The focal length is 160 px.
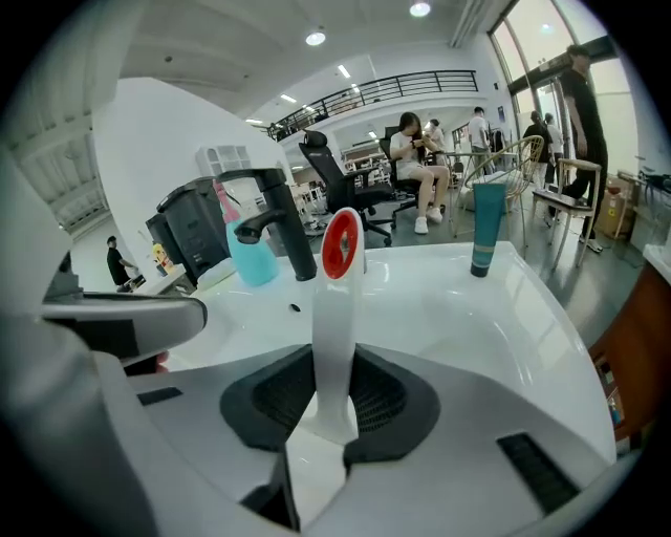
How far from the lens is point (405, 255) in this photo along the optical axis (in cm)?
24.0

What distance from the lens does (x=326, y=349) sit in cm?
8.7

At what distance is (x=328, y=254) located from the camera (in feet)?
0.329

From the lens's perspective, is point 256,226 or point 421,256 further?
point 421,256

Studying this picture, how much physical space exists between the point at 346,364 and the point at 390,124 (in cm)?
625.3

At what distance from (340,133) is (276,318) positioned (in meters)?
6.274

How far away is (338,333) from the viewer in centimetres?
8.5

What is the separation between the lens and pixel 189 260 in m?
1.210

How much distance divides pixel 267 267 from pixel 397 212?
207.3 centimetres

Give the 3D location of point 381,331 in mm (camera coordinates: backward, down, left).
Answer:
(-152, 69, -48)

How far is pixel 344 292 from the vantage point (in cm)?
8.8

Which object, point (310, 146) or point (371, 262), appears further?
point (310, 146)

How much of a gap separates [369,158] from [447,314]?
230.64 inches

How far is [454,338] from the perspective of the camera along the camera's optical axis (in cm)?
11.8

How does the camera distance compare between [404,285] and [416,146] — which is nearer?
[404,285]

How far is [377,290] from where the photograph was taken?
0.670ft

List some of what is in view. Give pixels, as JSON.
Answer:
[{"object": "sink", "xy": [504, 314]}]

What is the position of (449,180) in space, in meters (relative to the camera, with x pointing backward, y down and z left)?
(-1.311, -0.875, -1.191)
